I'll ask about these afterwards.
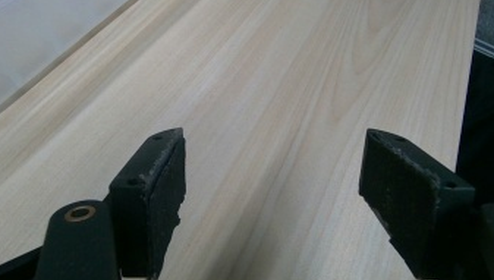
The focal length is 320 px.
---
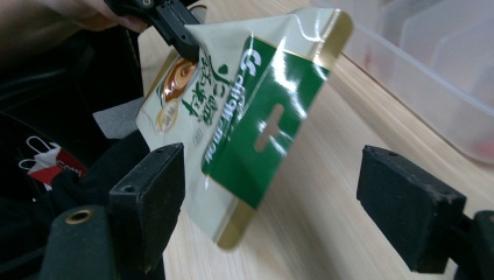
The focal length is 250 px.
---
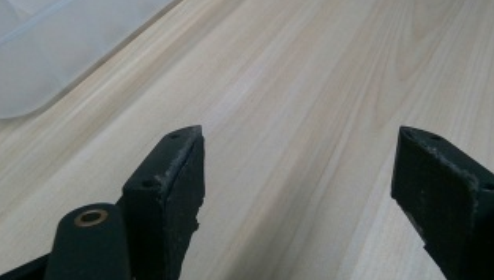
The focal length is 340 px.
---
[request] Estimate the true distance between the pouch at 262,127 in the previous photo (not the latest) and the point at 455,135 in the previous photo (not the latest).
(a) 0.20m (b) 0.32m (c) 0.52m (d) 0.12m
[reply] d
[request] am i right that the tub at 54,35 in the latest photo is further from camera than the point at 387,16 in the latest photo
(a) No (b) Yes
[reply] a
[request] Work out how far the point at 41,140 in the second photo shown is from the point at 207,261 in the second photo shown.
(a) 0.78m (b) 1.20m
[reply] b
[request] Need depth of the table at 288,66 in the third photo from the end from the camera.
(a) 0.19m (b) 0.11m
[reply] a
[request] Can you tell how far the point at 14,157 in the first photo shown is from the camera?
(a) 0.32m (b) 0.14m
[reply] b
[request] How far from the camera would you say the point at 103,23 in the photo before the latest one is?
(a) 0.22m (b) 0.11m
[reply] a
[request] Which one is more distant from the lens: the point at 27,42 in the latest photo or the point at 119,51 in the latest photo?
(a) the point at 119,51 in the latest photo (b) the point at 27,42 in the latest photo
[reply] a
